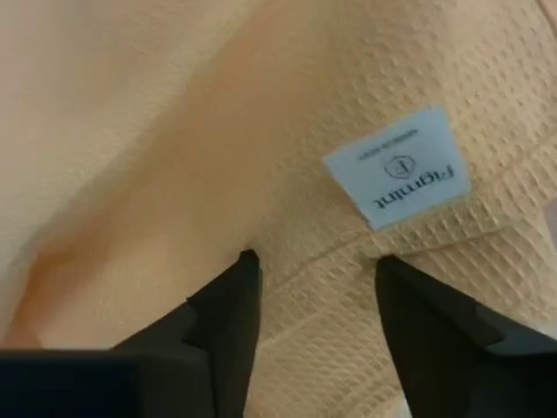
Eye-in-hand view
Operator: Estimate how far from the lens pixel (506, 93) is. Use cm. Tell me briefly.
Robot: It's 10.3 cm away.
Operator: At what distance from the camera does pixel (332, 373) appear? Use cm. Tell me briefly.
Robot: About 12.2 cm.
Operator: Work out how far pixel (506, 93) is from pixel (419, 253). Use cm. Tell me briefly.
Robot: My estimate is 5.2 cm.
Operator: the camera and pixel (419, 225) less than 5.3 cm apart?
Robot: no
